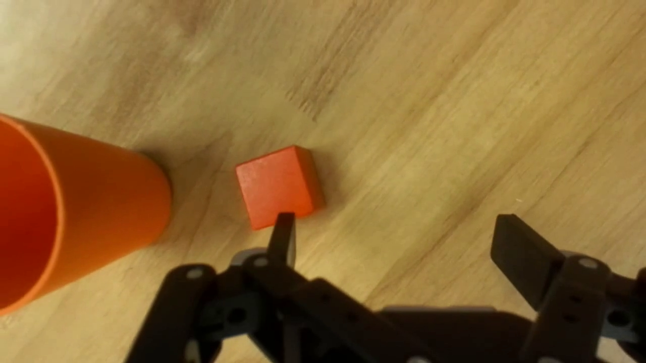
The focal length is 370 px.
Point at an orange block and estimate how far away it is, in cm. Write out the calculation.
Position in the image: (276, 177)
Opposite edges: (243, 197), (316, 175)
Apparent size = √((316 − 243)² + (197 − 175)²) = 76 px
Actual size ≈ 3.7 cm
Depth = focal length × actual size / apparent size = 370 × 3.7 / 76 = 18.0 cm
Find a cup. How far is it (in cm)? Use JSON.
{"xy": [86, 189], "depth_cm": 14.0}
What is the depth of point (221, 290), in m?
0.110
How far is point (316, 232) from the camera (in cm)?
19.7
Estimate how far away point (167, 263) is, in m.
0.214
